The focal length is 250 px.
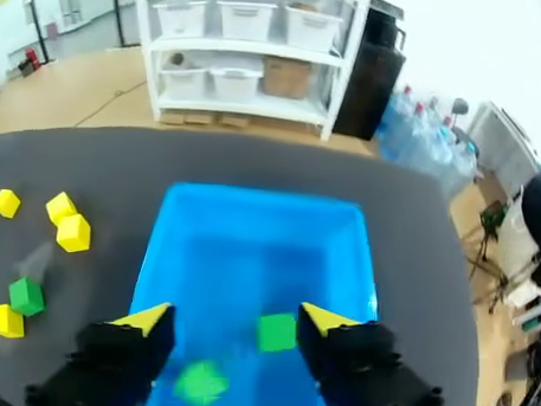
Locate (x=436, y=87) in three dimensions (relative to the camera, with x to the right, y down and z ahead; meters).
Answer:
(1.293, -0.901, 1.462)

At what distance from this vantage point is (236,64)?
126.5 cm

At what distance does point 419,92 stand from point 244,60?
1.30 m

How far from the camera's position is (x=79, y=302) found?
18.5 centimetres

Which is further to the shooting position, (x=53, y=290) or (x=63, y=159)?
(x=63, y=159)

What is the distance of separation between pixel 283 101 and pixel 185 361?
1.52m

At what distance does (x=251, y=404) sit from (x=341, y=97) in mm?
1449

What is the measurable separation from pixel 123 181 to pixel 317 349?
0.980 feet

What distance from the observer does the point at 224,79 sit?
125.5 cm

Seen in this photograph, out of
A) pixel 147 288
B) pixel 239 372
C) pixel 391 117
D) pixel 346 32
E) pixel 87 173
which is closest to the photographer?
pixel 147 288

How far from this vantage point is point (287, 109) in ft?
4.70

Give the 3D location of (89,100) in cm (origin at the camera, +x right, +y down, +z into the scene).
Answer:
(-147.6, -90.2, 156.0)

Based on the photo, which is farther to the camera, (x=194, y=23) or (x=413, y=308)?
(x=194, y=23)

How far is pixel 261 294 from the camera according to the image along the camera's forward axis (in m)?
0.22

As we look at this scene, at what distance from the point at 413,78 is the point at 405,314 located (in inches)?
72.09

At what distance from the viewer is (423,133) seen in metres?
1.15

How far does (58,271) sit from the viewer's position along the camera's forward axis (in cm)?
19.6

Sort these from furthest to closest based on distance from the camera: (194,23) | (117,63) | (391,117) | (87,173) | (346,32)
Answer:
(117,63) > (391,117) > (346,32) > (194,23) > (87,173)

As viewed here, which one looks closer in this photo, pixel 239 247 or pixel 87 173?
pixel 239 247

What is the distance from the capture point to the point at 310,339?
0.10 meters

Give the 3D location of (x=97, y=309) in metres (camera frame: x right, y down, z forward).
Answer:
(-0.168, 0.104, 0.186)

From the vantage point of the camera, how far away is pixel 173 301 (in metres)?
0.20

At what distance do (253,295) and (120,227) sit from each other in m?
0.17
